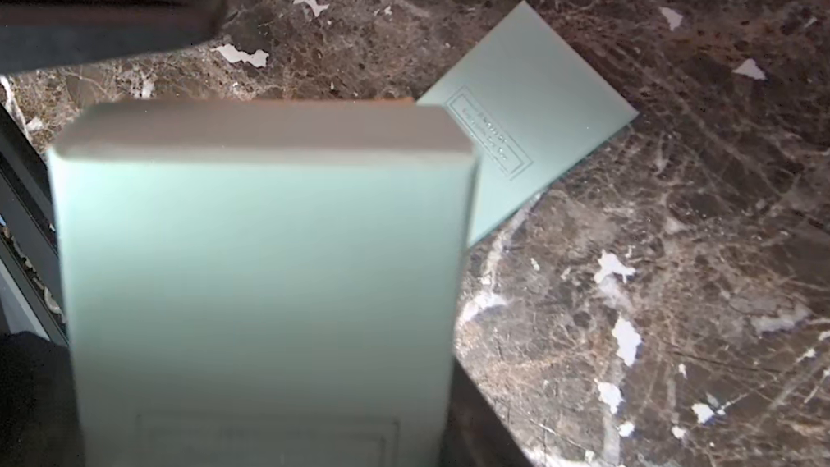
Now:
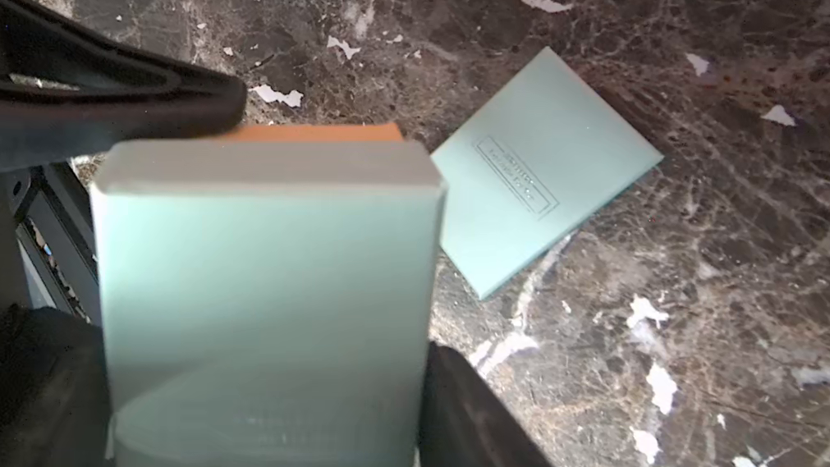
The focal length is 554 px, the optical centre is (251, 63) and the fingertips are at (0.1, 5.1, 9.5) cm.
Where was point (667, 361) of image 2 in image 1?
[632, 315]
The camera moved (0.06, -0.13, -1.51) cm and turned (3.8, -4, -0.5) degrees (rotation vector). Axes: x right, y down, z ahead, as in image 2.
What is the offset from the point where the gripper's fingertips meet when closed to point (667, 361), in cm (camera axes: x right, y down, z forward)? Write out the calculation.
Same point in image 1: (632, 315)
Lens distortion: small
With the camera's turn undone = (632, 315) rotated by (-3.8, 4, 0.5) degrees = (704, 380)
Shift in x = 704 − 667 = 37 px
Pixels from centre = 704 − 251 = 453 px
Depth = (focal length × move right − pixels from centre × move ahead) ÷ shift = (554 × 0.06 − 453 × (-1.51)) ÷ 37 = (33.24 − (-684.03)) ÷ 37 = 717.27 ÷ 37 = 19.4 cm
Right of the camera ≈ 14.7 cm
Down from the camera ≈ 9.7 cm
Offset = (right, down, depth) − fingertips = (14.7, 9.7, 19.4) − (0.1, 5.1, 9.5) = (14.6, 4.6, 9.9) cm
Between the fingers? no
